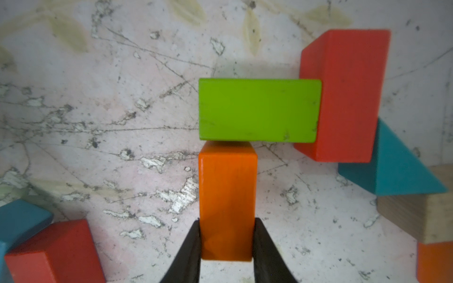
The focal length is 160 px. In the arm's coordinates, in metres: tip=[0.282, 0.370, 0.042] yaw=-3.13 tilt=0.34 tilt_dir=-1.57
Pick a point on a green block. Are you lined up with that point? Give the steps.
Green block: at (258, 110)
Where the gripper would land: (225, 229)
Offset right in the image: about 0.016 m
Offset up in the image: about 0.066 m
Image right, in the arm's axes = (cos(yaw), sin(yaw)) = (cos(-3.13), sin(-3.13)) = (-1.000, -0.012)
Image up, in the arm's axes = (-sin(yaw), cos(yaw)) = (0.012, -1.000)
Move = offset right * image right + offset up * image up = 0.016 * (-1.000, -0.012) + 0.066 * (0.012, -1.000) = (-0.015, -0.066) m
Target = tip + move = (0.282, 0.370) + (-0.015, -0.066) = (0.267, 0.304) m
Length of the move = sqrt((-0.015)^2 + (-0.066)^2) = 0.068 m
Lined up (within 0.02 m)? 0.068 >= 0.02, so no
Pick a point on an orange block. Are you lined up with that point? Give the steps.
Orange block: at (228, 186)
Where the gripper would land: (225, 229)
Offset right in the image: about 0.001 m
Offset up in the image: about 0.029 m
Image right, in the arm's axes = (cos(yaw), sin(yaw)) = (cos(-3.13), sin(-3.13)) = (-1.000, -0.012)
Image up, in the arm's axes = (-sin(yaw), cos(yaw)) = (0.012, -1.000)
Move = offset right * image right + offset up * image up = 0.001 * (-1.000, -0.012) + 0.029 * (0.012, -1.000) = (-0.001, -0.029) m
Target = tip + move = (0.282, 0.370) + (-0.001, -0.029) = (0.281, 0.341) m
Length of the move = sqrt((-0.001)^2 + (-0.029)^2) = 0.029 m
Lined up (within 0.02 m)? 0.029 >= 0.02, so no
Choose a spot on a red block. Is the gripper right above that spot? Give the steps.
Red block: at (347, 93)
Where the gripper would land: (225, 229)
Offset right in the image: about 0.059 m
Offset up in the image: about 0.073 m
Image right, in the arm's axes = (cos(yaw), sin(yaw)) = (cos(-3.13), sin(-3.13)) = (-1.000, -0.012)
Image up, in the arm's axes = (-sin(yaw), cos(yaw)) = (0.012, -1.000)
Move = offset right * image right + offset up * image up = 0.059 * (-1.000, -0.012) + 0.073 * (0.012, -1.000) = (-0.058, -0.074) m
Target = tip + move = (0.282, 0.370) + (-0.058, -0.074) = (0.224, 0.296) m
Length of the move = sqrt((-0.058)^2 + (-0.074)^2) = 0.094 m
Lined up (within 0.02 m)? 0.094 >= 0.02, so no
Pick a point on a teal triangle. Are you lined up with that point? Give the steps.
Teal triangle: at (397, 167)
Where the gripper would land: (225, 229)
Offset right in the image: about 0.089 m
Offset up in the image: about 0.039 m
Image right, in the arm's axes = (cos(yaw), sin(yaw)) = (cos(-3.13), sin(-3.13)) = (-1.000, -0.012)
Image up, in the arm's axes = (-sin(yaw), cos(yaw)) = (0.012, -1.000)
Move = offset right * image right + offset up * image up = 0.089 * (-1.000, -0.012) + 0.039 * (0.012, -1.000) = (-0.089, -0.040) m
Target = tip + move = (0.282, 0.370) + (-0.089, -0.040) = (0.193, 0.330) m
Length of the move = sqrt((-0.089)^2 + (-0.040)^2) = 0.098 m
Lined up (within 0.02 m)? 0.098 >= 0.02, so no
